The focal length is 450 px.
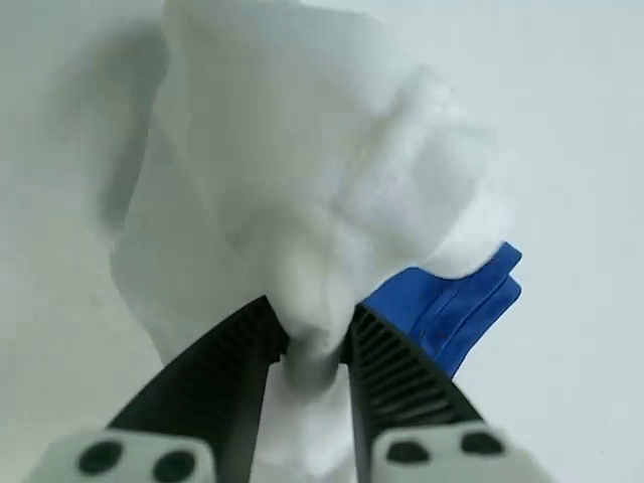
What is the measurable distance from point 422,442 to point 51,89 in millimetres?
224

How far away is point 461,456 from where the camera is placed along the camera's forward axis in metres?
0.074

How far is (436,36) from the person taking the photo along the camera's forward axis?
25.2 cm

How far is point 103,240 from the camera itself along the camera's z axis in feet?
0.733

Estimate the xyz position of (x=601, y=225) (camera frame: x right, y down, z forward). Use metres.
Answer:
(0.170, -0.010, 0.289)

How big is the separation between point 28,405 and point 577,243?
32.0 centimetres

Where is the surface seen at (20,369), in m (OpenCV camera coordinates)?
(-0.152, 0.062, 0.221)

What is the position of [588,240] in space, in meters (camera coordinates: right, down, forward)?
(0.161, -0.001, 0.288)

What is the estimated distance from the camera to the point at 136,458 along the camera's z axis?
0.237ft

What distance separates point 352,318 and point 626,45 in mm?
272

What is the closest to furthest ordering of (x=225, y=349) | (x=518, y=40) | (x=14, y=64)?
(x=225, y=349) → (x=14, y=64) → (x=518, y=40)

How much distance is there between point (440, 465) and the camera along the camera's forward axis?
0.073 metres

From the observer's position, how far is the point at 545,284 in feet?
0.933

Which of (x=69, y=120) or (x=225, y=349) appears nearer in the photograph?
(x=225, y=349)

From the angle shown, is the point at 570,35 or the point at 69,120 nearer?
the point at 69,120

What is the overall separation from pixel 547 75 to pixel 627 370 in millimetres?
202

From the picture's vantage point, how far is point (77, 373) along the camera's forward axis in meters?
0.227

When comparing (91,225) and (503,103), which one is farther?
(503,103)

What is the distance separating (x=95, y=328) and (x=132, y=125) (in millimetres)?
102

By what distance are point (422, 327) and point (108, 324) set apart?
0.161 metres

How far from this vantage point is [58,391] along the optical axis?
0.742 feet

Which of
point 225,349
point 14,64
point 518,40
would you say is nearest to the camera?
point 225,349

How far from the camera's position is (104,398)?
231 millimetres
